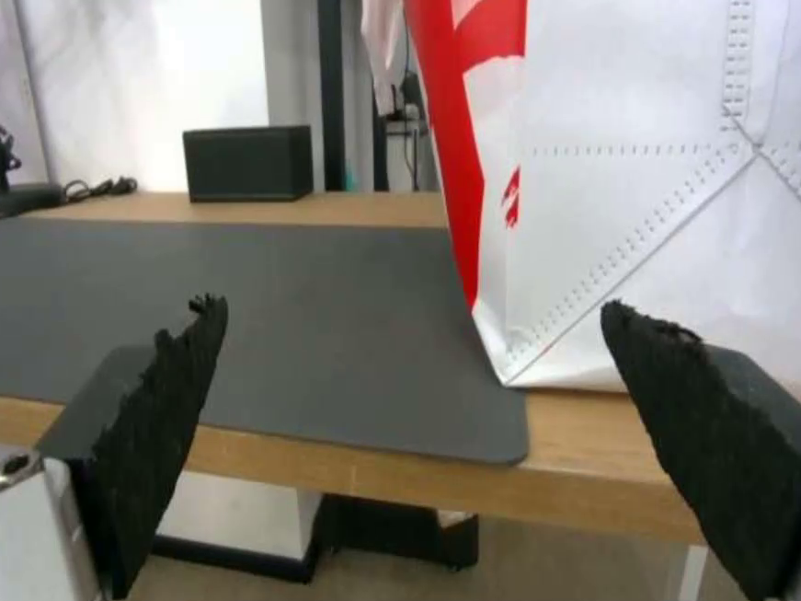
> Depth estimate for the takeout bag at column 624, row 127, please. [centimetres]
approximately 21.0 cm
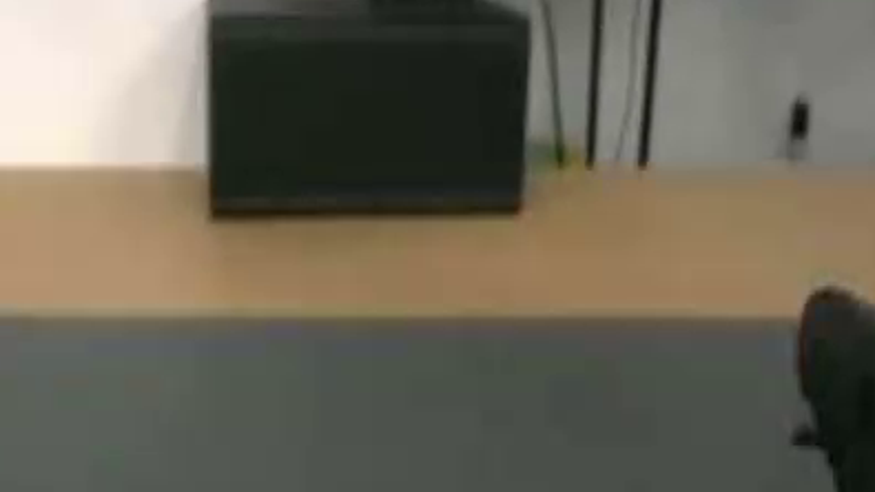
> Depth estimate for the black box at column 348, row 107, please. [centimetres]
approximately 66.3 cm
